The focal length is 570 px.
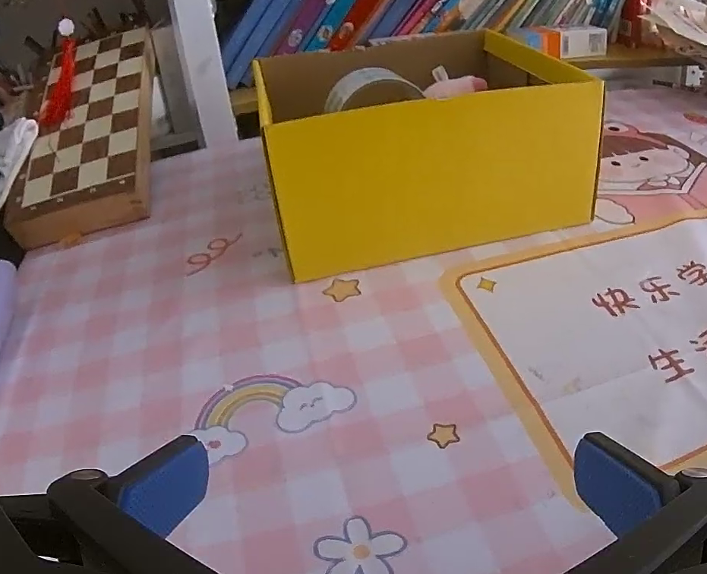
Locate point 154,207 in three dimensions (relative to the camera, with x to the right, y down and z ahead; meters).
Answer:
(-0.196, -0.078, 0.531)

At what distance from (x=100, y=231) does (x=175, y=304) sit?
17.4 cm

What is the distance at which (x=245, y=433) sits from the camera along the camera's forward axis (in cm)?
29.1

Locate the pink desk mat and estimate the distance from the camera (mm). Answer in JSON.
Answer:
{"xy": [147, 326], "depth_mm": 378}

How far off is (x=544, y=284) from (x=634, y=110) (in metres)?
0.405

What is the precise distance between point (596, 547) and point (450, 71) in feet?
1.495

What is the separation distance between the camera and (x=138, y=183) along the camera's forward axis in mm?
488

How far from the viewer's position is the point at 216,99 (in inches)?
24.34

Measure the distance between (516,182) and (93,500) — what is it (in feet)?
1.155

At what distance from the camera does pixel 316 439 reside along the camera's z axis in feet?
0.925

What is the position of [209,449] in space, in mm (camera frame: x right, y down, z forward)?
(-77, 85, 284)

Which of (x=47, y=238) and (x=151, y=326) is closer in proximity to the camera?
(x=151, y=326)

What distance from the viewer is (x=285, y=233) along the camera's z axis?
0.371 meters

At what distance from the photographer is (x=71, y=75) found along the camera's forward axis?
55.4 centimetres

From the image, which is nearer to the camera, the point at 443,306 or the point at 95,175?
the point at 443,306

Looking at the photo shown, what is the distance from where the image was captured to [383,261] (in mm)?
398

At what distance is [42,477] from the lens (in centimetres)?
27.6
